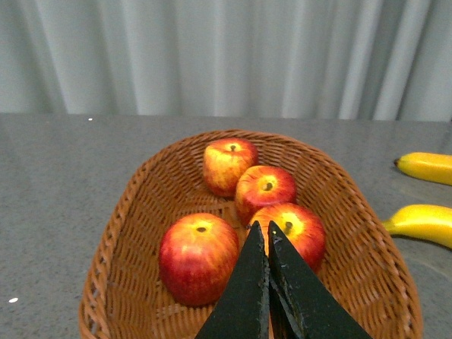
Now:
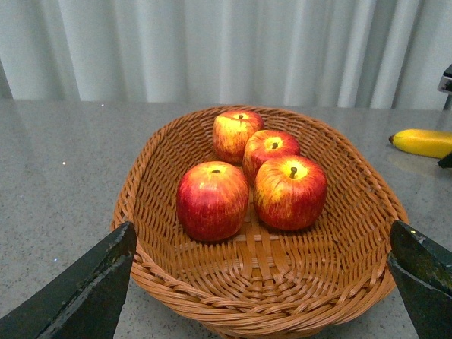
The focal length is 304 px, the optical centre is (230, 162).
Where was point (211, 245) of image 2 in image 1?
[197, 309]
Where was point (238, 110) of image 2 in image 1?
[230, 137]
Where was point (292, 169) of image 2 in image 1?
[287, 224]
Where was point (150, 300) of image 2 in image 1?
out of view
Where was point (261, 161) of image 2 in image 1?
[254, 206]
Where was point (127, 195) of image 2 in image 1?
[101, 260]
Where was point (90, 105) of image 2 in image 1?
[77, 119]
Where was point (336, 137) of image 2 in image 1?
[336, 172]
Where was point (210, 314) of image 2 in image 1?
out of view
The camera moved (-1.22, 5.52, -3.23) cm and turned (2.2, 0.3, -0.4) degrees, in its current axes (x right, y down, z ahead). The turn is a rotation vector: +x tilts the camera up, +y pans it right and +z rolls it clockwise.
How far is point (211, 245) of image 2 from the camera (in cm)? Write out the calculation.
Same point in image 1: (197, 309)
Lens distortion: small
With the camera's turn undone = (197, 309) rotated by (-2.2, -0.3, 0.4) degrees = (194, 324)
Parallax in y = 324 - 245 = 79 px
Pixels from centre = 324 - 162 = 162 px
Depth = (focal length × move down - pixels from centre × move ahead) / parallax = (304 × 5.52 - 162 × (-3.23)) / 79 = (1678.08 - (-523.26)) / 79 = 2201.34 / 79 = 27.9 cm
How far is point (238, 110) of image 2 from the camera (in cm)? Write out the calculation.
Same point in image 1: (230, 137)
Lens distortion: small
With the camera's turn undone = (230, 137) rotated by (-2.2, -0.3, 0.4) degrees = (229, 149)
Parallax in y = 149 - 110 = 39 px
Pixels from centre = 149 - 162 = -13 px
Depth = (focal length × move down - pixels from centre × move ahead) / parallax = (304 × 5.52 - (-13) × (-3.23)) / 39 = (1678.08 - 41.99) / 39 = 1636.09 / 39 = 42.0 cm
